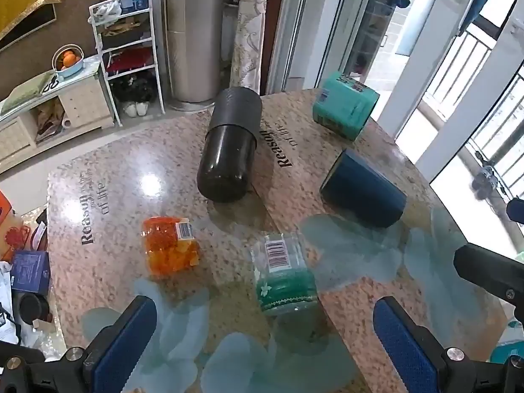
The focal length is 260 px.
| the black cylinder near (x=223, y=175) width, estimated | 0.068 m |
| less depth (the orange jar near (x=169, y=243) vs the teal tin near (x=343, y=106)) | the orange jar |
